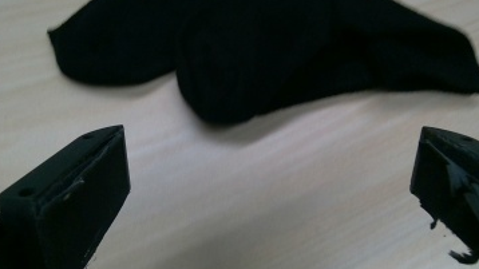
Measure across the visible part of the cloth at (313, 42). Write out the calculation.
Real size ≈ 26.4 cm
Edges: (51, 42), (470, 42)
Size in the image = 470 - 51 = 419 px
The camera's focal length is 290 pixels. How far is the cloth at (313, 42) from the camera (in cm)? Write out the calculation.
Distance from the camera = focal length · real size / size in the image = 290 · 26.4 / 419 = 18.3 cm
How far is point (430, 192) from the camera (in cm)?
8.0
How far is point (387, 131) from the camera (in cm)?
16.0
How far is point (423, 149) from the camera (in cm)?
8.2
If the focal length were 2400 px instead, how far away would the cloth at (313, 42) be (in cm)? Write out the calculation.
Distance from the camera = focal length · real size / size in the image = 2400 · 26.4 / 419 = 151.2 cm
